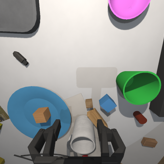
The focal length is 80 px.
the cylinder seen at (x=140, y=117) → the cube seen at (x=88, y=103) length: 162 millimeters
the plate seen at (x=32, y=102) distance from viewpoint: 288 millimeters
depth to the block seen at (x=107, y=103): 239 millimeters
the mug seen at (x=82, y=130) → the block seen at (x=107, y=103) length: 105 millimeters
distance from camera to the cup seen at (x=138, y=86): 221 millimeters
